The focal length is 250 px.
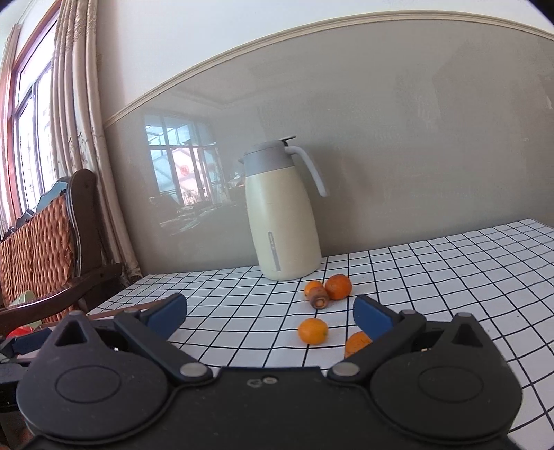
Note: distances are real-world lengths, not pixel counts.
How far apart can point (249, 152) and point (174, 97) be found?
36.8 centimetres

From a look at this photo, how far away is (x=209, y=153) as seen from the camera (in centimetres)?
64.4

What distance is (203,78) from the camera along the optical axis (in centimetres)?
59.5

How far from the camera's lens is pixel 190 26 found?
57.2 cm

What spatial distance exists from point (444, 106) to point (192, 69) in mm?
661

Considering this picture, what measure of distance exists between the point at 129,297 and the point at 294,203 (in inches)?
19.10

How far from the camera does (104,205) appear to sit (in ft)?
2.42

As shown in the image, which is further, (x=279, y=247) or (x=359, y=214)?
(x=359, y=214)

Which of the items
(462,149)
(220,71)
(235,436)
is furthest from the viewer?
(220,71)

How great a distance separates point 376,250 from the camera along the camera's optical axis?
0.54 metres

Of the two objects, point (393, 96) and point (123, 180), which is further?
point (123, 180)

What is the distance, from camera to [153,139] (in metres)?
0.68

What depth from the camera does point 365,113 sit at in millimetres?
511

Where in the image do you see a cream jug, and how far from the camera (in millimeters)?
(284, 222), 484 millimeters

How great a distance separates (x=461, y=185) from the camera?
478 mm

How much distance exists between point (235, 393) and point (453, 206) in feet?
2.07

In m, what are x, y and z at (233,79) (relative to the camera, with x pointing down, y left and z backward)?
(-0.400, 0.096, -0.574)

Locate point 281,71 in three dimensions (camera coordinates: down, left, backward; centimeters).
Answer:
(-39.5, -2.4, -53.8)
